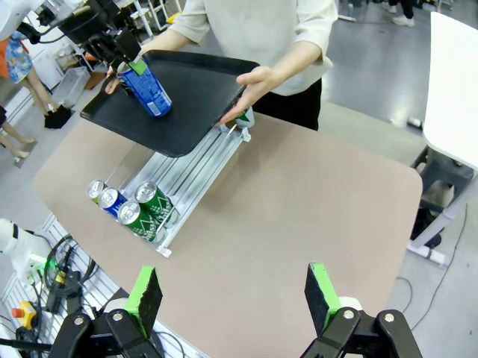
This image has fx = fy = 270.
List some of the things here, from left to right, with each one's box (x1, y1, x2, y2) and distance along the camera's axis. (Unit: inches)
1. clear plastic bin: [52, 67, 90, 107], 102.6 in
2. green soda can: [87, 180, 108, 204], 22.5 in
3. metal can rack: [105, 125, 251, 257], 26.8 in
4. green soda can: [118, 201, 166, 242], 19.5 in
5. green soda can: [134, 181, 179, 227], 20.1 in
6. green soda can: [236, 107, 255, 128], 27.9 in
7. white shoe: [392, 15, 415, 27], 95.0 in
8. white table: [409, 13, 478, 251], 24.8 in

